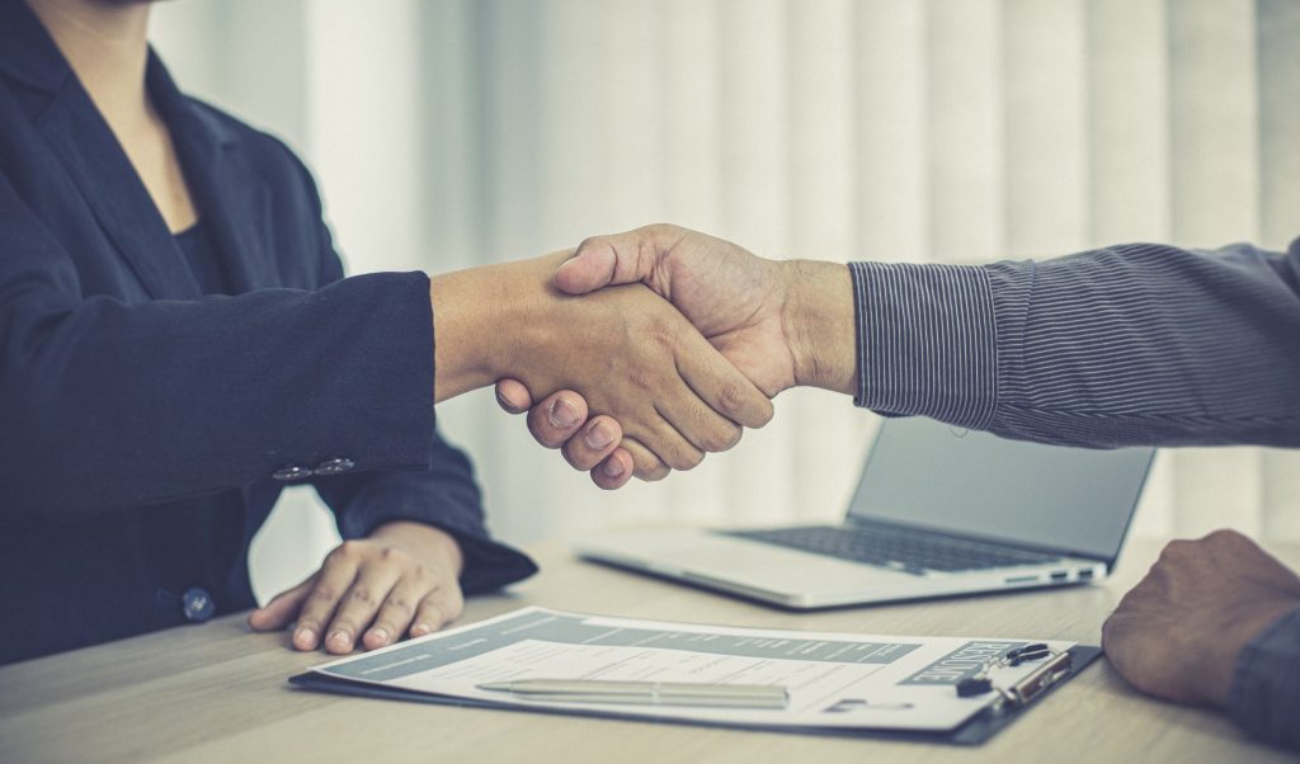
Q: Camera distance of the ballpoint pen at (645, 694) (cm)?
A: About 61.2 cm
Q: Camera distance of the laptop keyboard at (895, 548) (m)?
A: About 0.909 m
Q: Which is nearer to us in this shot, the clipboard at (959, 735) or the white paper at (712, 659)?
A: The clipboard
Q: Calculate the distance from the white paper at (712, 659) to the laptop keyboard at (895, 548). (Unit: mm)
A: About 272 mm
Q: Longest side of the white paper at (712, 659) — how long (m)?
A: About 0.315 m
